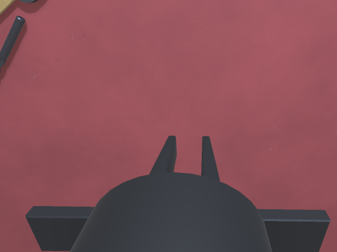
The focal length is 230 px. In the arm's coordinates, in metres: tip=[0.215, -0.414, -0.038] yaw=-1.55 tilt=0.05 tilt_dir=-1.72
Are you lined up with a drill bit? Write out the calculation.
Drill bit: at (4, 54)
Spot straight below the gripper: (190, 120)
Offset right in the image ≈ -0.125 m
Offset up in the image ≈ 0.054 m
Image right, in the arm's axes = (cos(yaw), sin(yaw)) = (cos(-1.55), sin(-1.55)) = (0.021, -1.000)
Image up, in the arm's axes = (-sin(yaw), cos(yaw)) = (1.000, 0.021)
Move = offset right · image right + offset up · image up = -0.125 · (0.021, -1.000) + 0.054 · (1.000, 0.021) = (0.051, 0.126) m
Goal = tip + move = (0.215, -0.414) + (0.051, 0.126) = (0.266, -0.288) m
Length of the move = √(0.051² + 0.126²) = 0.136 m
Lined up (within 0.02 m)? 0.136 ≥ 0.02, so no
